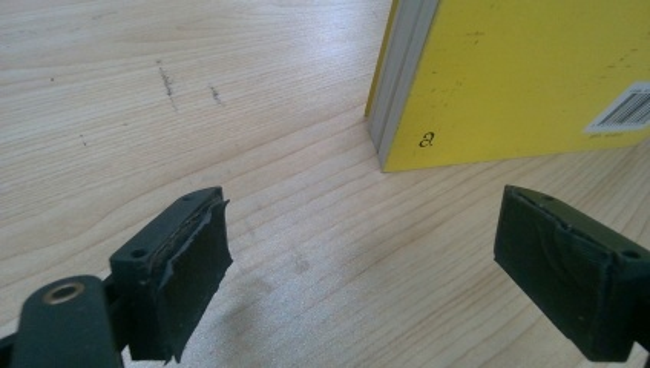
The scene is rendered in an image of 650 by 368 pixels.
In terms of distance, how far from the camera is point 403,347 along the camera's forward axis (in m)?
0.118

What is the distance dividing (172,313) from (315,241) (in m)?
0.073

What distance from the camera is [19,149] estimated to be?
0.147m

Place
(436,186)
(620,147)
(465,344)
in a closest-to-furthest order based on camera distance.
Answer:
1. (465,344)
2. (436,186)
3. (620,147)

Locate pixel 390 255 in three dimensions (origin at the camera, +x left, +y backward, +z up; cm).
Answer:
(-2.6, -13.6, -2.9)

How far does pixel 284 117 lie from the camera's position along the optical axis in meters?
0.169

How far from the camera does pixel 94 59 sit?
18.2 centimetres

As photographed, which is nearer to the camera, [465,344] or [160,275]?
[160,275]

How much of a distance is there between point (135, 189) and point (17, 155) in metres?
0.056

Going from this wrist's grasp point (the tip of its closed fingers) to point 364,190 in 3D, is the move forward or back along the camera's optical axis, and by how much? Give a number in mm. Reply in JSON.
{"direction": "forward", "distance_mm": 37}

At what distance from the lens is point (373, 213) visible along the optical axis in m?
0.145

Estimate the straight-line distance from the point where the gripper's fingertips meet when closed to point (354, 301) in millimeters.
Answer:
38

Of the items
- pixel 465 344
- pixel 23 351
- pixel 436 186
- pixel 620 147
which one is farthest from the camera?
pixel 620 147

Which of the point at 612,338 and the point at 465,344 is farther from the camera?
the point at 465,344

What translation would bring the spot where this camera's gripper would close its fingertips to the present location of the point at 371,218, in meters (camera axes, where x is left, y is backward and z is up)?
(-0.010, -0.030, -0.007)

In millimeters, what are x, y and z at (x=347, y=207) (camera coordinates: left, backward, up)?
(-9, -145, -10)

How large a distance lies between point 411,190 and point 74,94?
0.569ft

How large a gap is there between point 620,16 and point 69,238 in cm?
21.4

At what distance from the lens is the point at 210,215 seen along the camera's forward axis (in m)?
0.084

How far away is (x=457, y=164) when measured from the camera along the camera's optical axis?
0.162m

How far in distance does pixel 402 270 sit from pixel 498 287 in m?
0.039

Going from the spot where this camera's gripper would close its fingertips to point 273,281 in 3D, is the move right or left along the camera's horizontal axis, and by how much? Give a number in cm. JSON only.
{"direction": "left", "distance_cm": 2.9}

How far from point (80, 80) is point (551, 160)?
0.812 feet

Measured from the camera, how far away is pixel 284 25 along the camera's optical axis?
0.211 m

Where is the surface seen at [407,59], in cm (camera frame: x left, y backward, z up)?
(-2.9, -12.0, 4.5)

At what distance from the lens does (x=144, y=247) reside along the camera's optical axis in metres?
0.065
